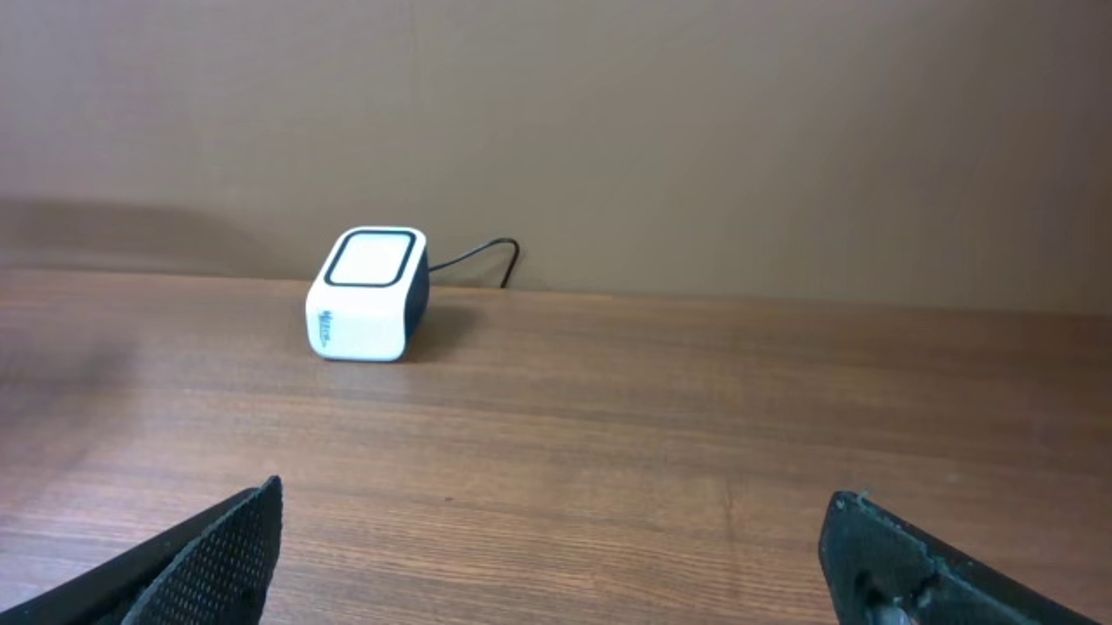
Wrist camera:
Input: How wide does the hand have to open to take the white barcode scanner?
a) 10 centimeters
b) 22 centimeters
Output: a)
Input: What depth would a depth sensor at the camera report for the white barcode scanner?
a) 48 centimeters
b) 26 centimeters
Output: a)
